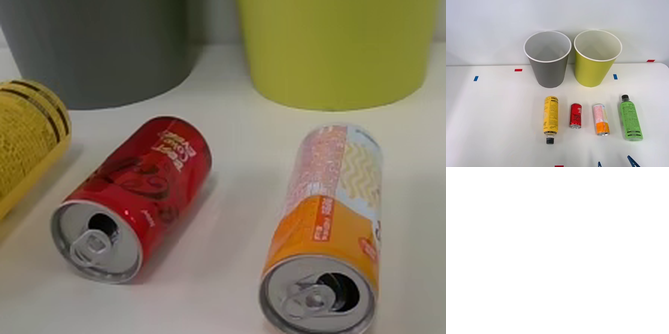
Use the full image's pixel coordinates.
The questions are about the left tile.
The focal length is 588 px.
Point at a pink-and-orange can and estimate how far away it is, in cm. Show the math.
Pixel: (327, 236)
Edges: (277, 226), (379, 243)
Size in pixels = √((379 − 277)² + (243 − 226)²) = 103 px
Actual size ≈ 4.8 cm
Depth = focal length × actual size / size in pixels = 588 × 4.8 / 103 = 27.4 cm
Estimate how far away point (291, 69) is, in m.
0.465
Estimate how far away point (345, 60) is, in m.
0.450
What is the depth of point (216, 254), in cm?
33.2
